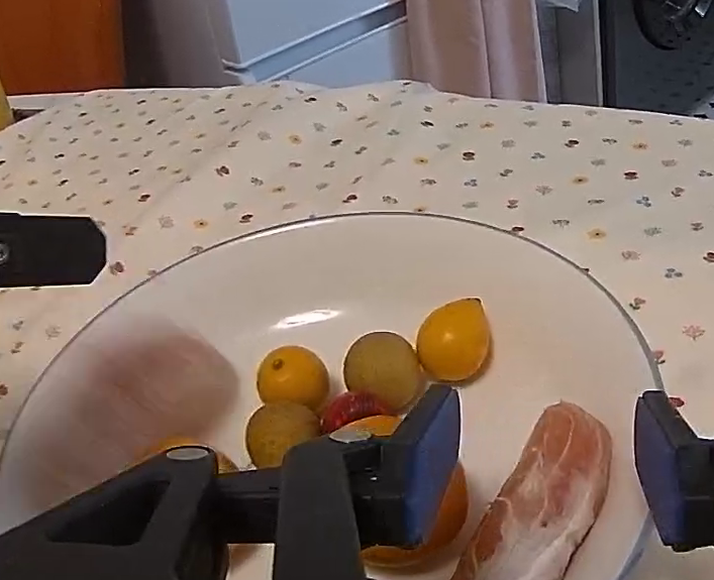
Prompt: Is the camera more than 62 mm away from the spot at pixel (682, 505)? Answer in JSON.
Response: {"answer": true}

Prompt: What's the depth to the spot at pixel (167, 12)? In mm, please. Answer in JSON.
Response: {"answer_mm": 1101}

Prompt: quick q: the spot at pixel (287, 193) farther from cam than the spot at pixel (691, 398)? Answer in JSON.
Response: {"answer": true}

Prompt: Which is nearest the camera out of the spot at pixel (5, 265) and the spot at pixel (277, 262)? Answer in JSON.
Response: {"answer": "spot at pixel (5, 265)"}

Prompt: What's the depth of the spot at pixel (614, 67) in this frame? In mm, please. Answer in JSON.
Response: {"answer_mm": 1577}

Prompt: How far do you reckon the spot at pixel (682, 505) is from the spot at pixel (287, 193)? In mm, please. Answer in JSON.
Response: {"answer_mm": 337}

